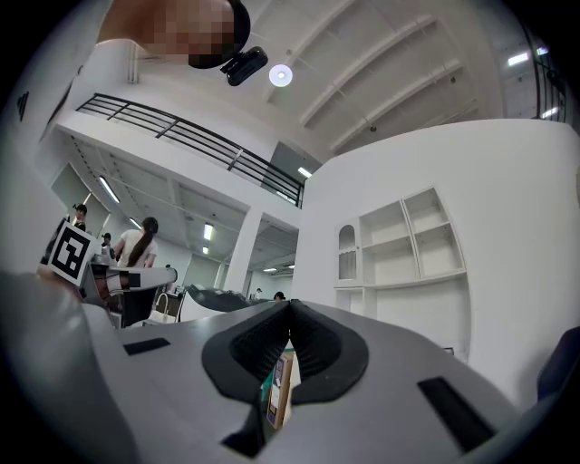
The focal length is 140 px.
Operator: Compute the depth of the point at x=355, y=309 in camera coordinates.
A) 3.6 feet B) 2.1 feet
Robot: A
Operator: The point at x=287, y=263 and the hutch @ x=402, y=240: distance?
A) 29.1 feet B) 15.1 feet
Robot: B
Operator: Which would the camera see as farther away: the point at x=292, y=140 or the hutch @ x=402, y=240?
A) the hutch @ x=402, y=240 B) the point at x=292, y=140
Robot: B
Operator: Let me know the depth of the point at x=198, y=255.
A) 19.4 feet B) 12.2 feet
Robot: A
Operator: Is the point at x=287, y=263 nearer to the point the photo was taken from than the point at x=303, y=248?
A) Yes B) No
Robot: B
Operator: So how far away from us is the point at x=243, y=145 in this picture?
A) 31.8 feet B) 8.6 feet C) 13.4 feet D) 20.6 feet
Robot: B
Operator: Estimate the real-world distance between the point at x=355, y=309 and the point at x=292, y=140.
A) 22.9 feet B) 39.4 feet C) 13.3 feet D) 7.7 feet
Robot: C
